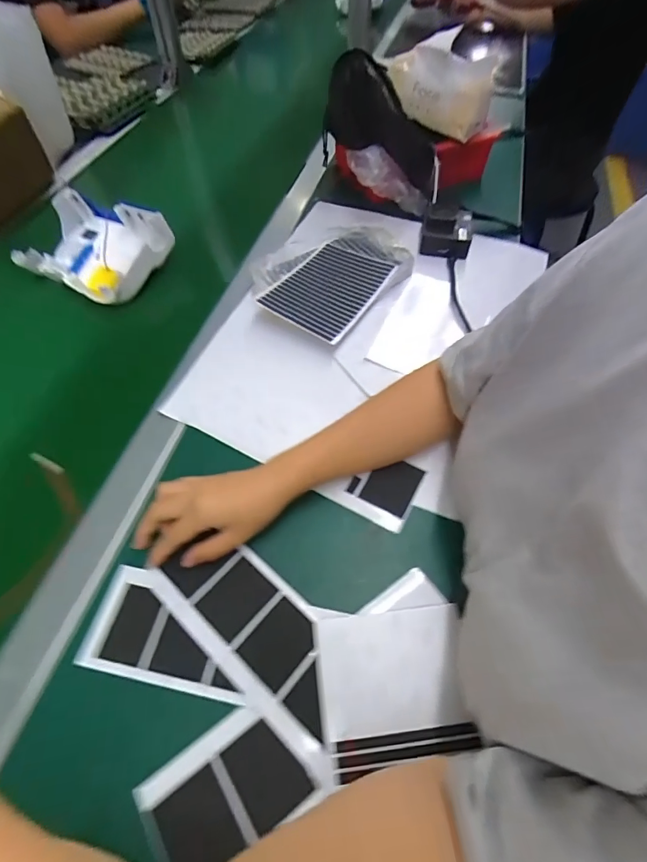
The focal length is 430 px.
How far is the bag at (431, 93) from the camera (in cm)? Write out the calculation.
Opposite edges: (379, 62), (496, 61)
Physical size ~ 18.7 cm
Size in the image = sqrt((496 - 379)**2 + (62 - 61)**2) = 117 px
Distance = focal length * physical size / size in the image = 430 * 18.7 / 117 = 68.7 cm
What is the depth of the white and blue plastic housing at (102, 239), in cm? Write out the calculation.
Opposite edges: (51, 201), (167, 257)
Physical size ~ 17.6 cm
Size in the image = sqrt((167 - 51)**2 + (257 - 201)**2) = 129 px
Distance = focal length * physical size / size in the image = 430 * 17.6 / 129 = 58.7 cm
